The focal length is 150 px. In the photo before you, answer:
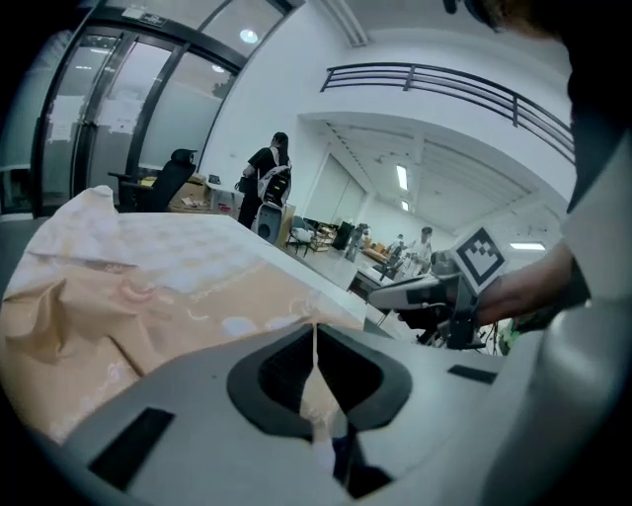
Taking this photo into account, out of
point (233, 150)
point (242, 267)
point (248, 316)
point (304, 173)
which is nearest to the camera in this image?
point (248, 316)

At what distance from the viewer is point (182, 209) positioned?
1.178m

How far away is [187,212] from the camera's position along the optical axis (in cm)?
116.8

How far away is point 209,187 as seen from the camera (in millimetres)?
1529

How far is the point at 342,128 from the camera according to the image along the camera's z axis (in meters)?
2.413

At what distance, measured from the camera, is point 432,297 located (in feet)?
0.509

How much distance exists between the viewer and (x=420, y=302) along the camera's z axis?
16.4cm

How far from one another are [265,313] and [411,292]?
9.35 inches

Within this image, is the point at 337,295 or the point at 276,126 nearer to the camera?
the point at 337,295

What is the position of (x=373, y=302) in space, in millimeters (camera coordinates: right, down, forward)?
(90, 70, 207)

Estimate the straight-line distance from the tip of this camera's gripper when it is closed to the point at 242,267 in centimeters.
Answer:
30.2

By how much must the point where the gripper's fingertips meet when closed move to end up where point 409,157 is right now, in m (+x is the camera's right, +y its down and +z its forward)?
(1.830, -1.938, 2.144)

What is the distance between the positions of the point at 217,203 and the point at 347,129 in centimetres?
271.7

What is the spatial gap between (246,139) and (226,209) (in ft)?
3.664

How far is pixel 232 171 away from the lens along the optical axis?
6.127ft

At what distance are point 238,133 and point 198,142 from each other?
0.593 m

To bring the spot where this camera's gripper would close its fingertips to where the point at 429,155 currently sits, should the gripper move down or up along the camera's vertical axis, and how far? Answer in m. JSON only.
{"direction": "up", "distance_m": 1.748}

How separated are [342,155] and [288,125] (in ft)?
5.725

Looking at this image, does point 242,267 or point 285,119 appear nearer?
point 242,267

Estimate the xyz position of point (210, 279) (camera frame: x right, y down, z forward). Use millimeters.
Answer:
(-210, 48, 268)

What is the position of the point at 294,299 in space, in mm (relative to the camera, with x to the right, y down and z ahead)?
(-41, 97, 318)

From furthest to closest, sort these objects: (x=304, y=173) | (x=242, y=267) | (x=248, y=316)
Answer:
1. (x=304, y=173)
2. (x=242, y=267)
3. (x=248, y=316)

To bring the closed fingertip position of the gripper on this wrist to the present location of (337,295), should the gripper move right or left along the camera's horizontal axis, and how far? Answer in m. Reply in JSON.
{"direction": "right", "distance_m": 0.058}

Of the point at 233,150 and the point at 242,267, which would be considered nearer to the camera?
the point at 242,267

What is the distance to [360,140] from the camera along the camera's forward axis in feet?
8.450

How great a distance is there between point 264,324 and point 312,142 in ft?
11.057

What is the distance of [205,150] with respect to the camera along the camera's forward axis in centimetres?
151.1
